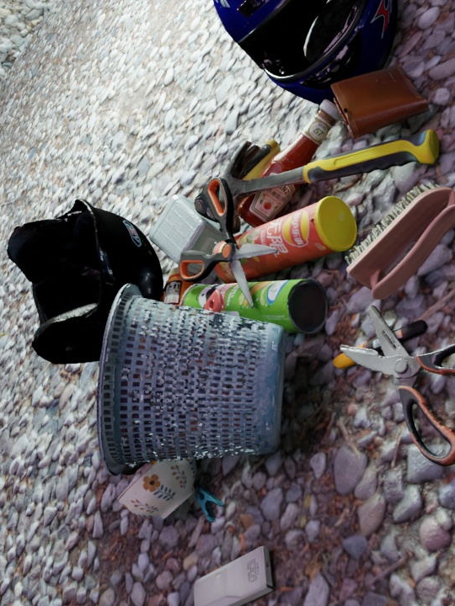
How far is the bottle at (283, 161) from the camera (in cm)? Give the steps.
Edges: (327, 99), (246, 222)
True size across the line of sight ≈ 21.0 cm
Apparent size = √((327 − 246)² + (222 − 99)²) = 147 px
Focal length ≈ 770 px
Distance from the camera = focal length × true size ÷ apparent size = 770 × 21.0 ÷ 147 = 110.0 cm
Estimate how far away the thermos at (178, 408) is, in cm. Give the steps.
Edges: (131, 326), (131, 472)
True size across the line of sight ≈ 20.1 cm
Apparent size = 472 − 326 = 146 px
Distance from the camera = focal length × true size ÷ apparent size = 770 × 20.1 ÷ 146 = 106.0 cm
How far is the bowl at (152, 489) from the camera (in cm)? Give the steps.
Edges: (130, 512), (192, 459)
True size across the line of sight ≈ 10.7 cm
Apparent size = √((192 − 130)² + (512 − 459)²) = 82 px
Distance from the camera = focal length × true size ÷ apparent size = 770 × 10.7 ÷ 82 = 100.5 cm
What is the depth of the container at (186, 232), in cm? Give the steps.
Edges: (162, 209), (220, 261)
True size across the line of sight ≈ 12.1 cm
Apparent size = √((220 − 162)² + (261 − 209)²) = 78 px
Distance from the camera = focal length × true size ÷ apparent size = 770 × 12.1 ÷ 78 = 119.4 cm
